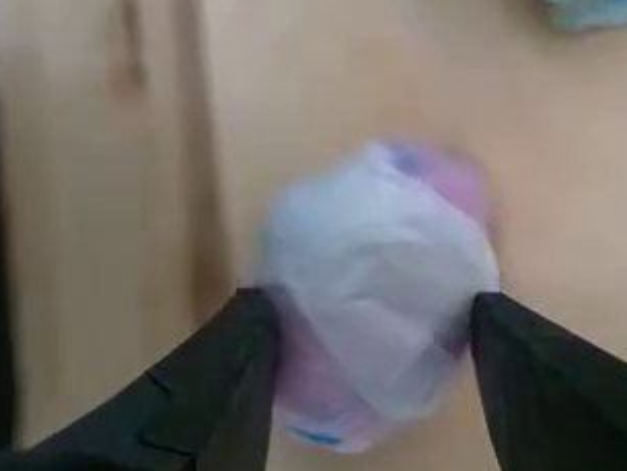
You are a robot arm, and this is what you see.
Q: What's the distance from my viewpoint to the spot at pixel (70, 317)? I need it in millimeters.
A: 151 millimeters.
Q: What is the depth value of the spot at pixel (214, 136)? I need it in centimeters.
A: 14.8 centimeters.
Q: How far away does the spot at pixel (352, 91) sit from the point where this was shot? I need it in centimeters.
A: 14.0 centimeters.
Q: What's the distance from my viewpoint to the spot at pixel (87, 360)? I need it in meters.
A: 0.148 meters.
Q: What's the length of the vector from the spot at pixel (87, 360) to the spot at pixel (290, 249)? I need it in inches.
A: 2.6 inches.
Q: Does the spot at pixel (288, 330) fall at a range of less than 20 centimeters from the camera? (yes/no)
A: Yes.
